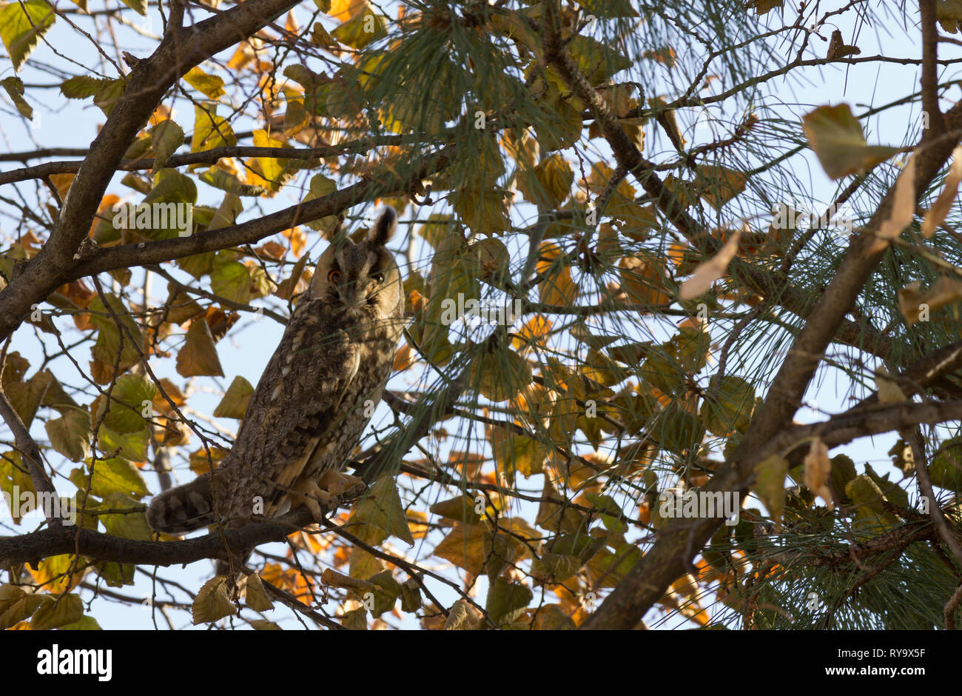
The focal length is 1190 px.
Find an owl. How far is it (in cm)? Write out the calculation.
Pixel: (306, 397)
Edges: (228, 523), (395, 215)
Size in pixels = sqrt((395 - 228)^2 + (523 - 215)^2) = 350 px
True size ≈ 32.0 cm
Distance from the camera = focal length * true size / size in pixels = 1190 * 32.0 / 350 = 108.8 cm
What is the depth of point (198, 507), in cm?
100.2
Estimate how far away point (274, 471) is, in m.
1.062
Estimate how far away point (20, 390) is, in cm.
96.1
